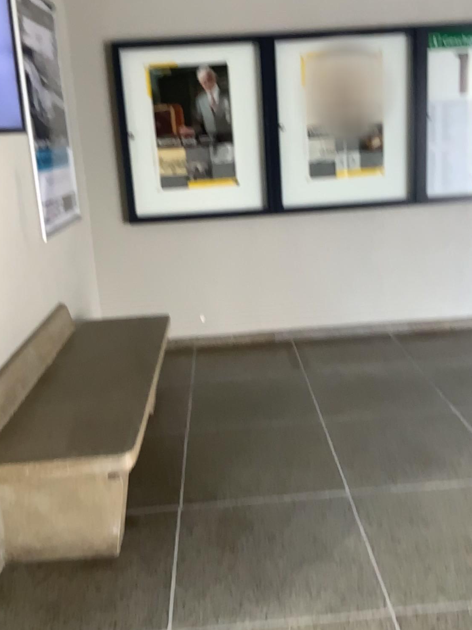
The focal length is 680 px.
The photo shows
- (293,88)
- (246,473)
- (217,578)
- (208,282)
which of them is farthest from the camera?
(208,282)

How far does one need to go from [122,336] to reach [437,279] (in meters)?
2.31

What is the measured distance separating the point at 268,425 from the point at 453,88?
2534 millimetres

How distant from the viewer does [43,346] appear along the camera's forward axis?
10.1ft

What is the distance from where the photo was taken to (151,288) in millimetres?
4622

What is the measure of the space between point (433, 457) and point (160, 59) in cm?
288

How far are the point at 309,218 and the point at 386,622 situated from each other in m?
2.93

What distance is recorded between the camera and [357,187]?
14.7 ft

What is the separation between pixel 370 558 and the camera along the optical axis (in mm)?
2363

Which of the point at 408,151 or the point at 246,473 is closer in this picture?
the point at 246,473

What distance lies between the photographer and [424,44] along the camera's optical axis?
426cm

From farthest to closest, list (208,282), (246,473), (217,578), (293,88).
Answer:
(208,282) > (293,88) > (246,473) > (217,578)

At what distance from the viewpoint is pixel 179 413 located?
3649mm

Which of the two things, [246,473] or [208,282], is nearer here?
[246,473]

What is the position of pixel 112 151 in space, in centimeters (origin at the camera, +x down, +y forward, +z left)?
(-104, 439, 79)

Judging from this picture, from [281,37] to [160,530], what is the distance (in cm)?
307

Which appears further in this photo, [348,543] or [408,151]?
[408,151]

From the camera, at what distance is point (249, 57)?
14.0ft

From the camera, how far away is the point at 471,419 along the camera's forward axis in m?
3.36

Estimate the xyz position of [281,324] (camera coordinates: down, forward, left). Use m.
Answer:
(0.06, 4.72, -0.31)

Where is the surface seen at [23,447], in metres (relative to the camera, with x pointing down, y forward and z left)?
(0.44, 2.32, 0.71)

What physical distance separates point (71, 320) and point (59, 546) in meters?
1.52

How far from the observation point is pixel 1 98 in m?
2.57
